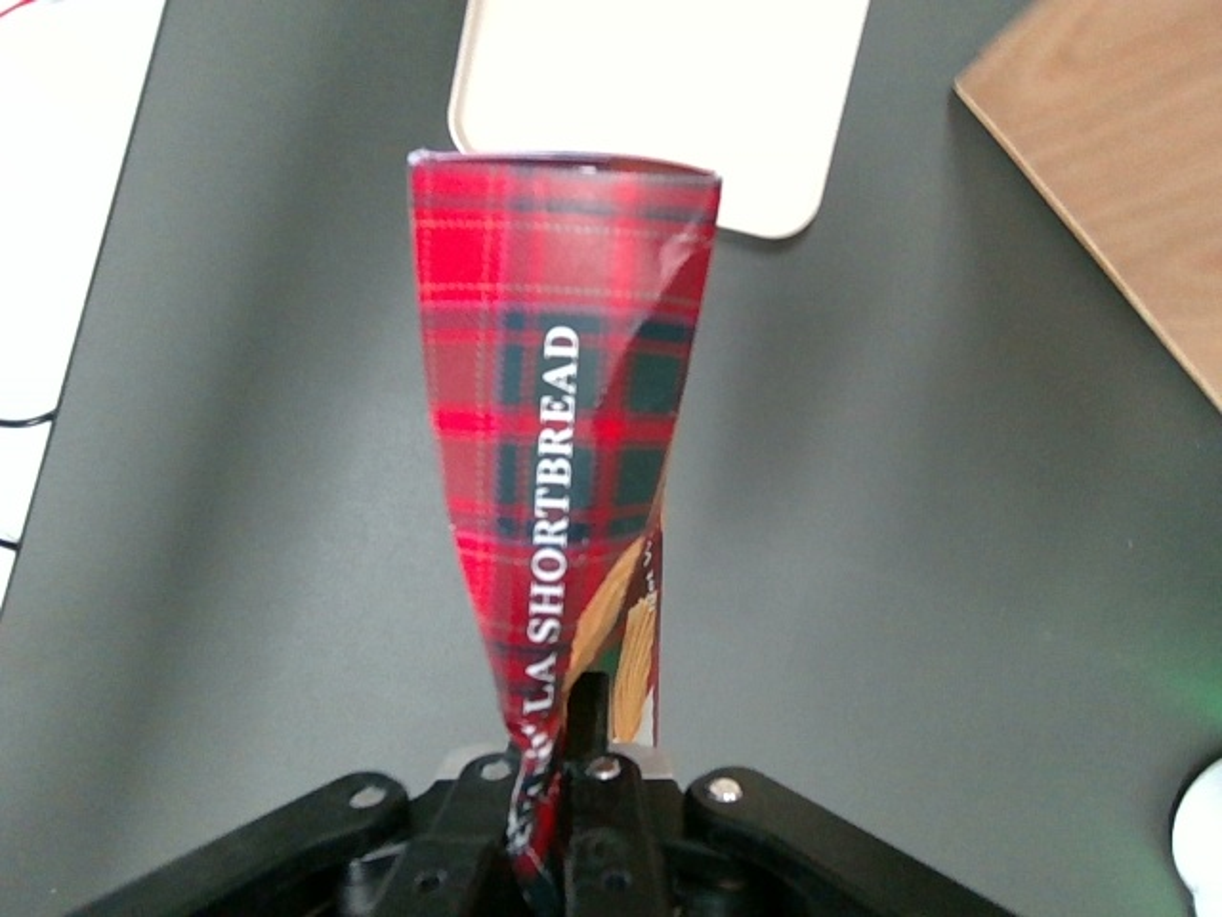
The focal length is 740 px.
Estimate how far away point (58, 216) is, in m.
0.51
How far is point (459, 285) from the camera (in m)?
0.10
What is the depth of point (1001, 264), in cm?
54.8
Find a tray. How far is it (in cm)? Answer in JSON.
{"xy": [659, 96], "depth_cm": 51.7}
